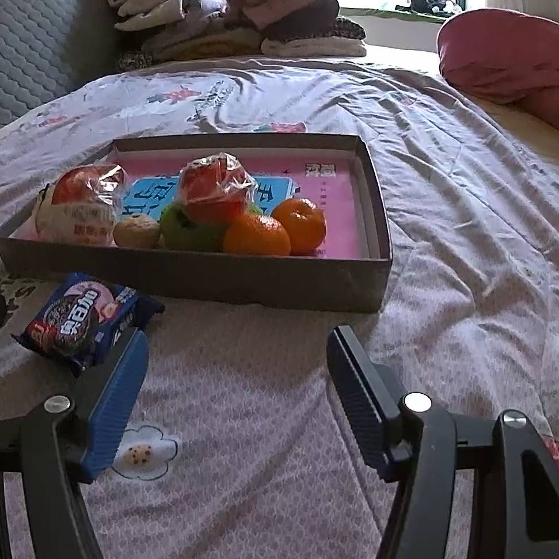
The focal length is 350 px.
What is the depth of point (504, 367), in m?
0.144
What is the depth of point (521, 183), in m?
0.297
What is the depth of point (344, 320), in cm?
19.5
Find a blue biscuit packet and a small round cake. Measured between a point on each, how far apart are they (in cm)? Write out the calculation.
Blue biscuit packet: at (86, 314), depth ≈ 17.6 cm
Small round cake: at (136, 232), depth ≈ 23.8 cm
Gap in the image plane ≈ 4.7 cm
Depth gap = 23.8 - 17.6 = 6.2 cm
Distance = √(gap in the image plane² + depth gap²) = √(4.7² + 6.2²) = 7.8 cm
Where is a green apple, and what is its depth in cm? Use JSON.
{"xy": [189, 234], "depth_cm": 23.7}
